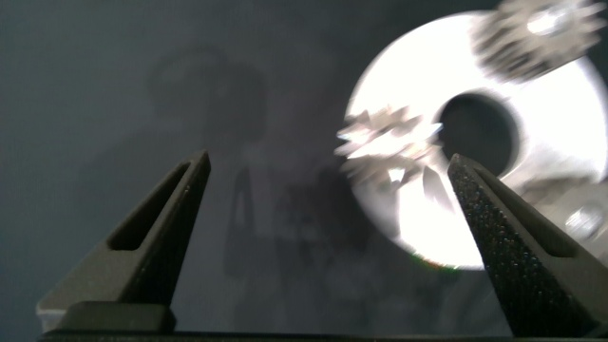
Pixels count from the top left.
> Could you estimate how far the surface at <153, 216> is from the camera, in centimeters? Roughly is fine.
9
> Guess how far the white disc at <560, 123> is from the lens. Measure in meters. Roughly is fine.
0.17
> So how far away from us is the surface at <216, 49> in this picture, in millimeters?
186
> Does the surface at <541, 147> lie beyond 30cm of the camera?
No
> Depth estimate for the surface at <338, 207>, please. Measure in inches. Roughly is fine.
7
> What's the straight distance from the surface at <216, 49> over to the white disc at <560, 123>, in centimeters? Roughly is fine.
20
